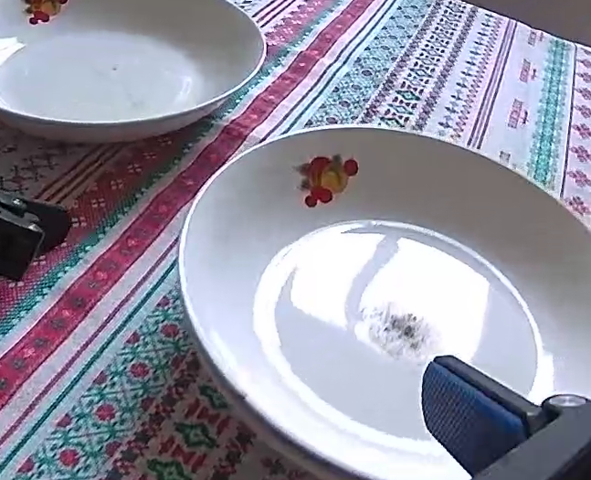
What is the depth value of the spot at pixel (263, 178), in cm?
28.7 centimetres or so.
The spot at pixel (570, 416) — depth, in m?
Looks like 0.091 metres.
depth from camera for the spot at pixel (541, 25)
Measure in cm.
I'd estimate 99.5 centimetres.
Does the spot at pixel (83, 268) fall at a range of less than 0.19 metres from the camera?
No
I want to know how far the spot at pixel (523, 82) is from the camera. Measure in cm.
That's 46.1 centimetres.
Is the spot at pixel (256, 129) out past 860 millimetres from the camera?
No
